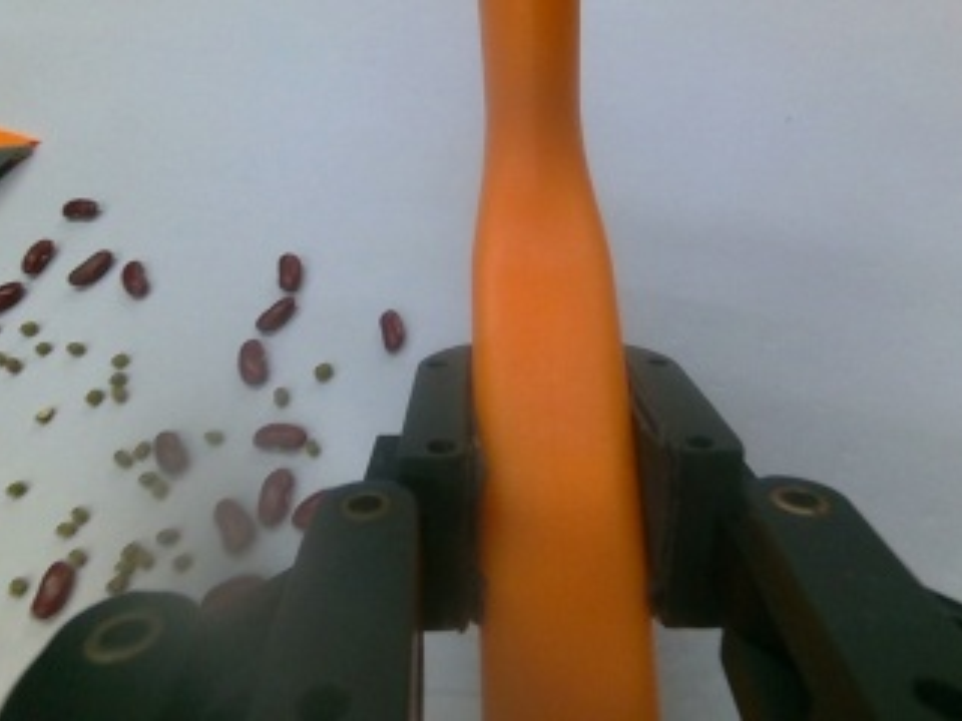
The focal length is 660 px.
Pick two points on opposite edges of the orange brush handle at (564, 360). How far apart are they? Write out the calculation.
Actual size ≈ 2.0 cm
Edge pixels: (473, 365), (624, 357)
Size in the image = sqrt((624 - 473)^2 + (365 - 357)^2) = 151 px
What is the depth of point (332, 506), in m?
0.071
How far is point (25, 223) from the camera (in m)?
0.265
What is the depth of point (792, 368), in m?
0.182
